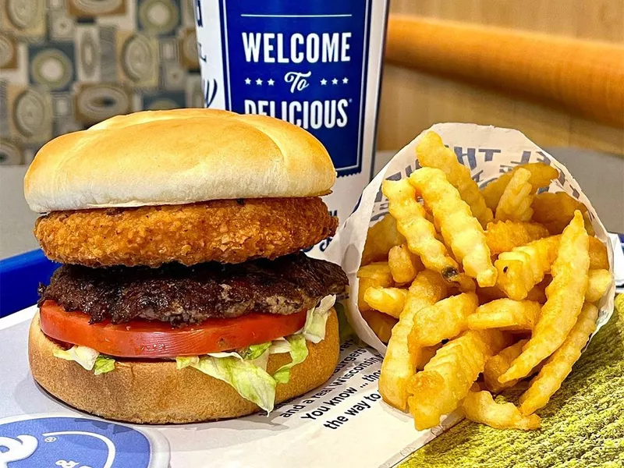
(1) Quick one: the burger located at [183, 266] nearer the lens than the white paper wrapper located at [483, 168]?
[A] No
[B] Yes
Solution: B
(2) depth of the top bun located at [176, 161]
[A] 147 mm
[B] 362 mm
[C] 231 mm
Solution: B
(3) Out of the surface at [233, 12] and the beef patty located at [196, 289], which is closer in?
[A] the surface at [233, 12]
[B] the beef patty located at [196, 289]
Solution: B
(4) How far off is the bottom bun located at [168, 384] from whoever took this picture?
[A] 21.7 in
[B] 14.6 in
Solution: B
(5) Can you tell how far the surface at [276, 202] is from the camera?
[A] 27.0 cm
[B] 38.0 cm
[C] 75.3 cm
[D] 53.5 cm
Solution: B
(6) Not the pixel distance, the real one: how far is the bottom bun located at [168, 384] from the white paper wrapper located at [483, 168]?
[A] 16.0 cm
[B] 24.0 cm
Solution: A
